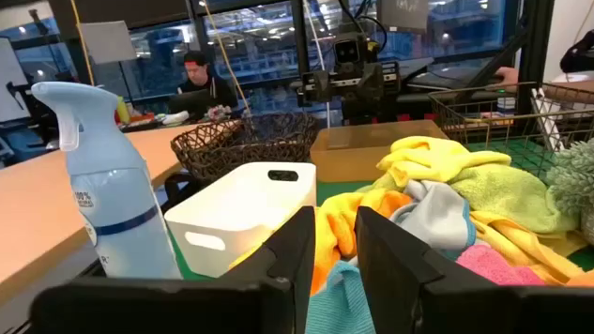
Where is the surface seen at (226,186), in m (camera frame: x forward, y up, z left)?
(0.462, -0.029, 0.107)

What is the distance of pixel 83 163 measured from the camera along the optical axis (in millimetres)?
231

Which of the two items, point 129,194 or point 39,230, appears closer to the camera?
point 129,194

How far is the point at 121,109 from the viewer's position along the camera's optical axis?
261.0 centimetres

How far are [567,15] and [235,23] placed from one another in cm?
305.3

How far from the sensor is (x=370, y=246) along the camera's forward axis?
3.37 inches

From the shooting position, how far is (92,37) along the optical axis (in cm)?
315.9

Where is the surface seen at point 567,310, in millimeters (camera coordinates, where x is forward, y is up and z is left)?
(34, -16, -30)

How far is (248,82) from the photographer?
354.8 cm

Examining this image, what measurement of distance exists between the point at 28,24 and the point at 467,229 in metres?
4.800

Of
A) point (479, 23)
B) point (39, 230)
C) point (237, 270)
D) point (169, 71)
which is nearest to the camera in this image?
point (237, 270)

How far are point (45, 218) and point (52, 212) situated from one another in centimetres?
2.4

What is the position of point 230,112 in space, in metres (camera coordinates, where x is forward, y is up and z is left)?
(2.253, 0.405, 0.492)

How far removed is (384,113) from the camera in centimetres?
107.4

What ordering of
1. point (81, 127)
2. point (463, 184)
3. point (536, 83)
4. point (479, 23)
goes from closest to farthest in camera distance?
1. point (81, 127)
2. point (463, 184)
3. point (536, 83)
4. point (479, 23)

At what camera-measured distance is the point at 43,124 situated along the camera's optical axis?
2192 mm

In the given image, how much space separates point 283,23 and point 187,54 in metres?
1.238

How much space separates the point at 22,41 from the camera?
3498 millimetres

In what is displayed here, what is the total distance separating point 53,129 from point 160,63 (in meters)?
1.653

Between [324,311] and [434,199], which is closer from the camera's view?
[324,311]

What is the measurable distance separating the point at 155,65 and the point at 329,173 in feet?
11.875

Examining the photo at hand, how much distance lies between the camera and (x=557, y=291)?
0.034 meters

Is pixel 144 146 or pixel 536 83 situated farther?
pixel 144 146
